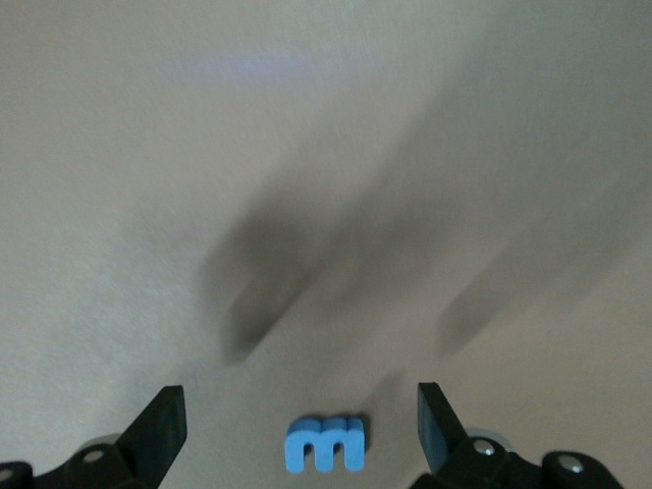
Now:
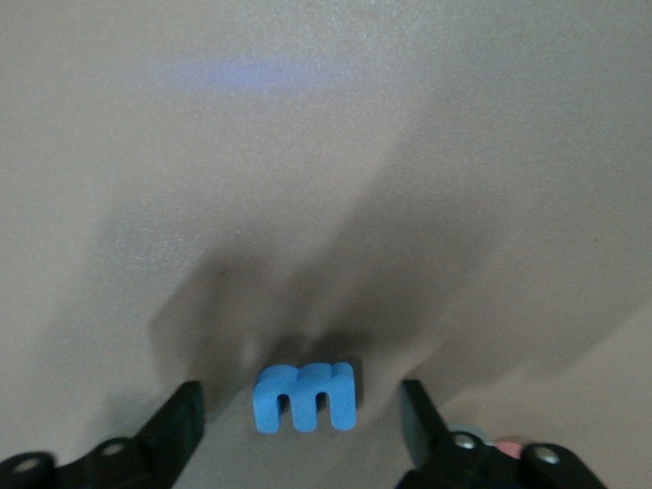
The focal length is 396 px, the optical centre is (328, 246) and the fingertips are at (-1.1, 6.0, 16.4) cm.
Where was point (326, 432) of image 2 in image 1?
[341, 472]
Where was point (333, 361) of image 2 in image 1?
[348, 416]
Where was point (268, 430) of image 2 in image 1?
[295, 470]
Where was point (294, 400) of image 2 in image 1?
[317, 447]
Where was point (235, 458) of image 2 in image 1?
out of view
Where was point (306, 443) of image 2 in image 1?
[324, 480]
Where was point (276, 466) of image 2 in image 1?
out of view
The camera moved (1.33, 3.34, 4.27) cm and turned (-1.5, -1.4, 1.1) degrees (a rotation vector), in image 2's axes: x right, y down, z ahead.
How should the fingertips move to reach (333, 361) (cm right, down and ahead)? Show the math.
Same point in image 1: (348, 416)
Lens distortion: small
Without the rotation = (348, 416) rotated by (1.5, 1.4, -1.1) degrees = (361, 404)
Shift in y = 404 - 361 = 43 px
Pixels from centre = 404 - 246 = 158 px
Depth = (focal length * move down - pixels from centre * move ahead) / shift = (396 * 3.34 - 158 * 4.27) / 43 = (1322.64 - 674.66) / 43 = 647.98 / 43 = 15.1 cm
Right of the camera = (x - centre x) * depth / focal length = (333 - 328) * 15.1 / 396 = 0.2 cm
Down from the camera = (y - centre y) * depth / focal length = (361 - 246) * 15.1 / 396 = 4.4 cm
From the fingertips = (right, down, depth) - fingertips = (0.2, 4.4, 15.1) - (-1.1, 6.0, 16.4) = (1.3, -1.6, -1.3) cm
Is that point where the fingertips would close? maybe
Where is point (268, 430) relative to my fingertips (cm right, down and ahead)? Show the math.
Same point in image 1: (295, 470)
Lens distortion: small
Without the rotation = (295, 470) rotated by (1.5, 1.4, -1.1) degrees = (309, 457)
Shift in x = 309 - 268 = 41 px
Pixels from centre = 309 - 328 = -19 px
Depth = (focal length * move right - pixels from centre * move ahead) / shift = (396 * 1.33 - (-19) * 4.27) / 41 = (526.68 - (-81.13)) / 41 = 607.81 / 41 = 14.8 cm
Right of the camera = (x - centre x) * depth / focal length = (268 - 328) * 14.8 / 396 = -2.2 cm
Down from the camera = (y - centre y) * depth / focal length = (430 - 246) * 14.8 / 396 = 6.9 cm
From the fingertips = (right, down, depth) - fingertips = (-2.2, 6.9, 14.8) - (-1.1, 6.0, 16.4) = (-1.1, 0.9, -1.6) cm
Is that point where the fingertips would close? yes
